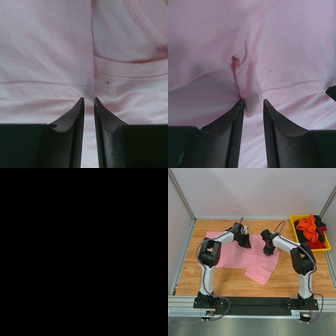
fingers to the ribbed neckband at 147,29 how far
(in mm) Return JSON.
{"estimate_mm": 89}
